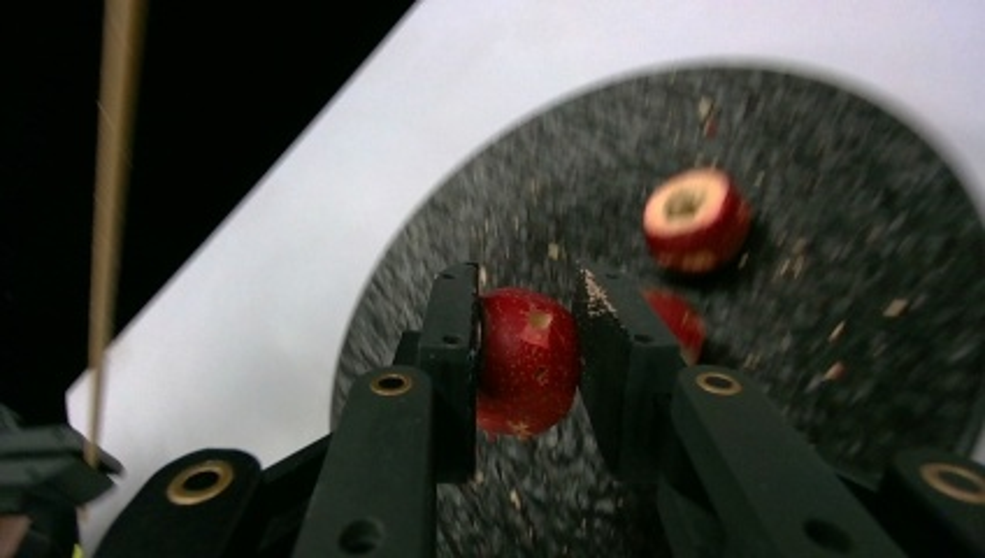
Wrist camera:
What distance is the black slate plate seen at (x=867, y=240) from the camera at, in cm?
~12.5 centimetres
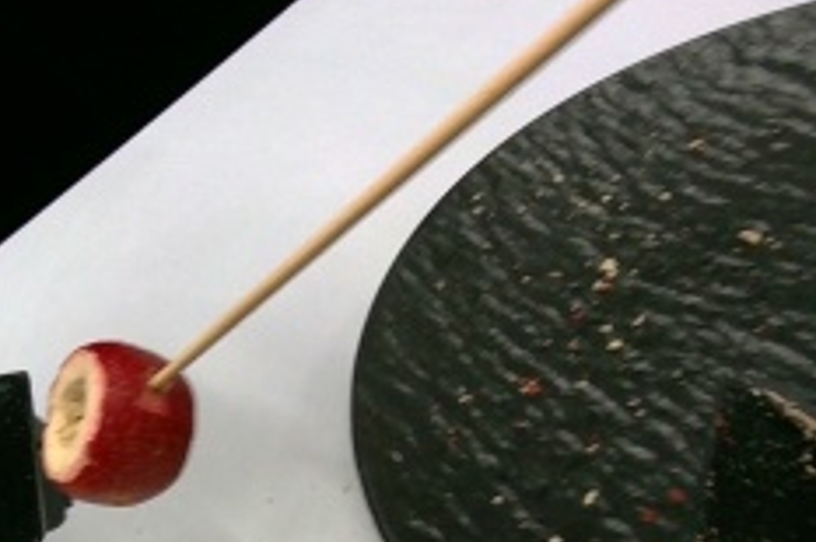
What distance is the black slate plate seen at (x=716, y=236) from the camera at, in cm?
~18.6 centimetres
